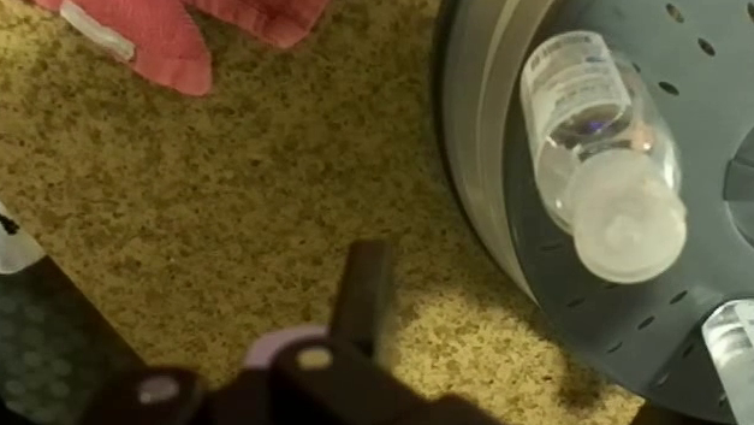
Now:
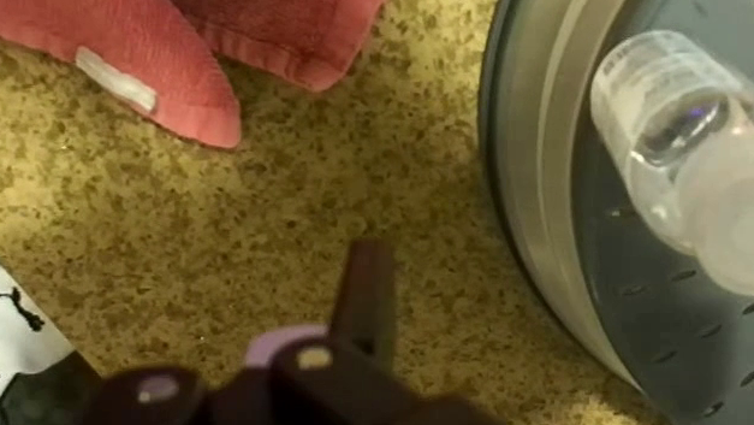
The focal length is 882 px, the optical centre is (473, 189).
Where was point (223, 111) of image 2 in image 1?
[195, 62]
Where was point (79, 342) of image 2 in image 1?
[59, 257]
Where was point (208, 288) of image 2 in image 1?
[178, 215]
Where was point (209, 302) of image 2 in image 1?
[179, 228]
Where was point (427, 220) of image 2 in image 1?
[379, 165]
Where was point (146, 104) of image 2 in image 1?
[124, 53]
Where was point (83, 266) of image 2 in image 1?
[63, 191]
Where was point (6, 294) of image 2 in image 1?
out of view
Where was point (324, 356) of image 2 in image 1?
on the gripper
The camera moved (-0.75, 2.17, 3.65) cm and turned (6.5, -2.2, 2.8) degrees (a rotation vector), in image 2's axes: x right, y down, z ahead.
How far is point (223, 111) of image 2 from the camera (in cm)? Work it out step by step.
Match in image 1: (195, 62)
Lens distortion: small
With the camera's turn undone = (195, 62) rotated by (-6.5, 2.2, -2.8) degrees = (231, 176)
Parallax in y = 176 − 111 = 65 px
Pixels from centre = 176 − 189 = -13 px
Depth = (focal length × move down − pixels from centre × move ahead) / parallax = (882 × 2.17 − (-13) × 3.65) / 65 = (1913.94 − (-47.45)) / 65 = 1961.39 / 65 = 30.2 cm
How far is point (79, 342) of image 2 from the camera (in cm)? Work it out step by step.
Match in image 1: (59, 257)
Lens distortion: small
With the camera's turn undone = (59, 257) rotated by (-6.5, 2.2, -2.8) degrees = (99, 376)
Parallax in y = 376 − 342 = 34 px
Pixels from centre = 376 − 189 = 187 px
Depth = (focal length × move down − pixels from centre × move ahead) / parallax = (882 × 2.17 − 187 × 3.65) / 34 = (1913.94 − 682.55) / 34 = 1231.39 / 34 = 36.2 cm
